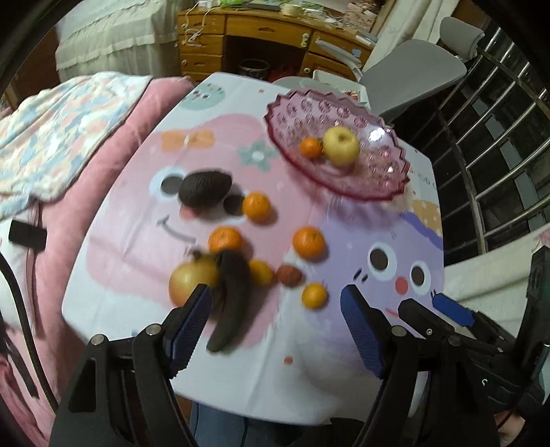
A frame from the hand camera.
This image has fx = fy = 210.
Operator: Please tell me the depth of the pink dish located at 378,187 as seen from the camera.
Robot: 324 mm
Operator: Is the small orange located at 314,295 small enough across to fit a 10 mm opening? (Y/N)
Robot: N
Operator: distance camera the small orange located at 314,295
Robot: 257 mm
